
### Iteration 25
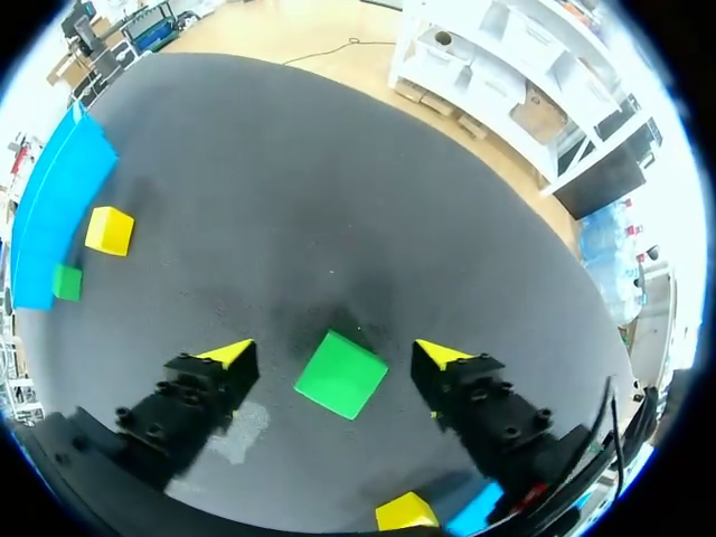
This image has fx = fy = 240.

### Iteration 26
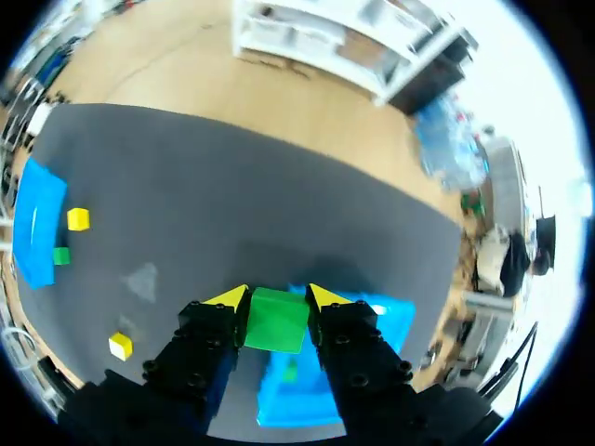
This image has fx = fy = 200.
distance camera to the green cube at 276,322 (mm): 97
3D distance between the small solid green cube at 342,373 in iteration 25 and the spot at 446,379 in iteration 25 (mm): 40
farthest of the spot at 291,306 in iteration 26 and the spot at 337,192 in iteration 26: spot at 337,192 in iteration 26
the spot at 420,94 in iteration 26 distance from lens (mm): 945
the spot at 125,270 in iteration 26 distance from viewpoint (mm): 208
